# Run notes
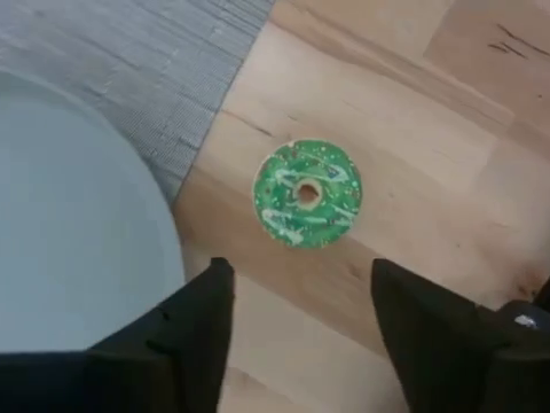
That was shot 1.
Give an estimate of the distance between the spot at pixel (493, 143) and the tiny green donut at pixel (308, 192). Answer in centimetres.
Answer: 9.2
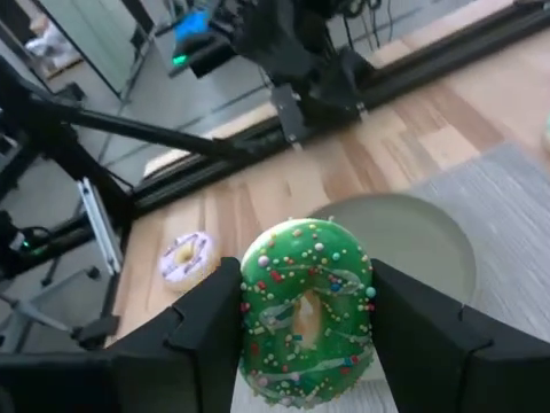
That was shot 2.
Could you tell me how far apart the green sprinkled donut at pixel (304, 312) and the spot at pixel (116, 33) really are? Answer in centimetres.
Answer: 515.2
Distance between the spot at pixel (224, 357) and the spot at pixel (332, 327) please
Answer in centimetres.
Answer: 3.0
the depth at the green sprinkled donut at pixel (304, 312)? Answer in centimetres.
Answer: 9.6
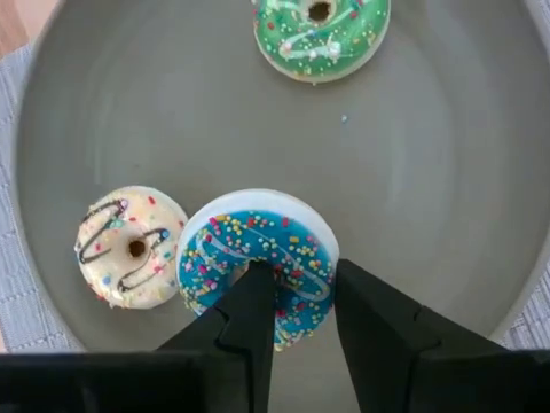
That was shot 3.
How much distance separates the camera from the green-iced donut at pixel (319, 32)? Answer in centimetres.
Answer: 12.8
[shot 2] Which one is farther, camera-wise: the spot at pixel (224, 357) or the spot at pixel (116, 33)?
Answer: spot at pixel (116, 33)
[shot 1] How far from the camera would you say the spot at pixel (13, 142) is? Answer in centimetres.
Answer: 17.8
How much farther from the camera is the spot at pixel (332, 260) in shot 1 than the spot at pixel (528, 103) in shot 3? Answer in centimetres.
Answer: 6.6
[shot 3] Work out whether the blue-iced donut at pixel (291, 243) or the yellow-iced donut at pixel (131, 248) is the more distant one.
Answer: yellow-iced donut
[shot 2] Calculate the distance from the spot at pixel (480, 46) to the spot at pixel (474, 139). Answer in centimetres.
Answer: 18.9
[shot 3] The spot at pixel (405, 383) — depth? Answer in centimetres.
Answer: 6.2
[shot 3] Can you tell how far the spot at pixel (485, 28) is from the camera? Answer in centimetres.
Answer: 12.4
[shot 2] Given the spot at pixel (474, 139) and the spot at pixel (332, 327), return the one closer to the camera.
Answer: spot at pixel (332, 327)
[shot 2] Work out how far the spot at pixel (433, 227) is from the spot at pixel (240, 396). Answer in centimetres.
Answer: 24.1
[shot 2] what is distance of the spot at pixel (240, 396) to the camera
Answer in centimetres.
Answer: 33.6
